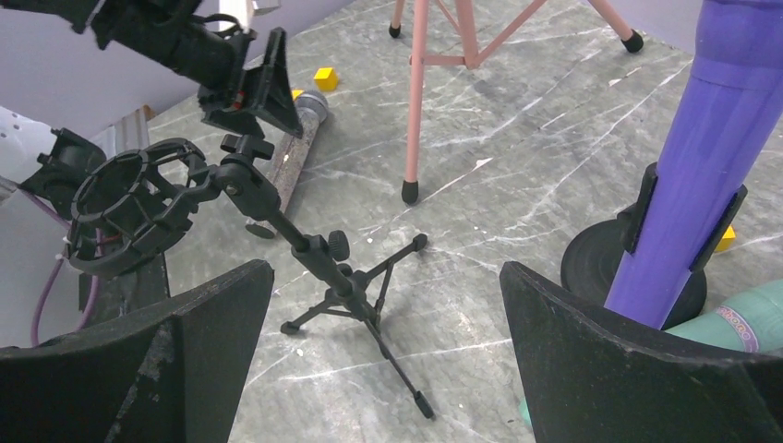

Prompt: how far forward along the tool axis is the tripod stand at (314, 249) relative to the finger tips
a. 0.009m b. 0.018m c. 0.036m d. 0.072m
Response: d. 0.072m

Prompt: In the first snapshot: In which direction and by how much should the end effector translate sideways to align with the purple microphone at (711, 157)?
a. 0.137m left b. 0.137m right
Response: b. 0.137m right

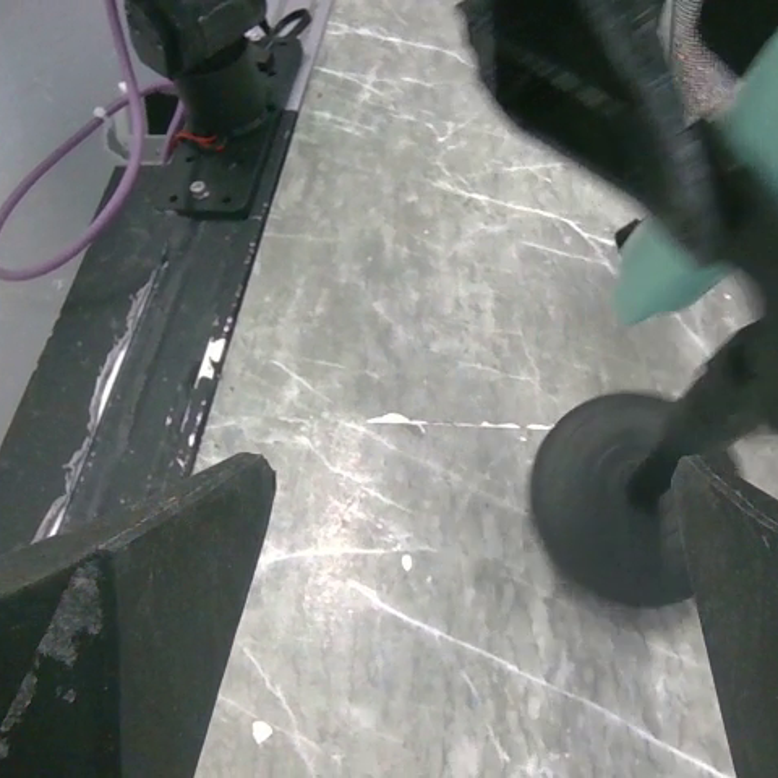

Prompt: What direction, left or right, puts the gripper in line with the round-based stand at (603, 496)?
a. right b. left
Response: a. right

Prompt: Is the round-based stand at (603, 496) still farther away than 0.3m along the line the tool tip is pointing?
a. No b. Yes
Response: a. No

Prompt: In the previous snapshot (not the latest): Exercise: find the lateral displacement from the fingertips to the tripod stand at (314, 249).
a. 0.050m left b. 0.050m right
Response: a. 0.050m left

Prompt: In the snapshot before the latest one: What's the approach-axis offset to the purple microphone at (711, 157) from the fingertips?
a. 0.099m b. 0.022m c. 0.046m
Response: c. 0.046m

